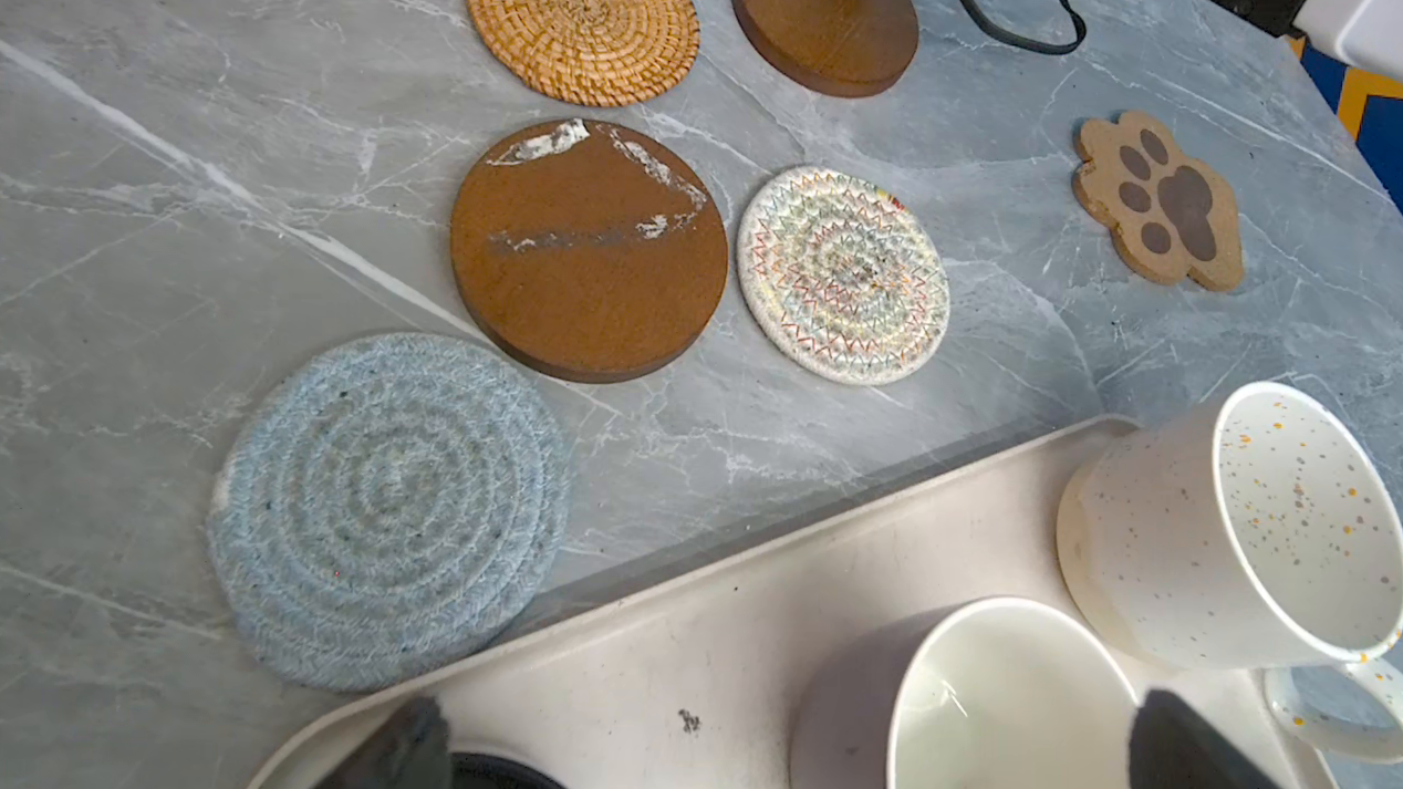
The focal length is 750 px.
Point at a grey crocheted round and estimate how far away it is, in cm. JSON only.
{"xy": [388, 512], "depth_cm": 24.3}
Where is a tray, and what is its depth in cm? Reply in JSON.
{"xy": [638, 702], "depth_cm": 24.8}
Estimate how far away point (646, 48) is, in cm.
35.9
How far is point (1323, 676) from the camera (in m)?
0.27
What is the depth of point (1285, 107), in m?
0.56
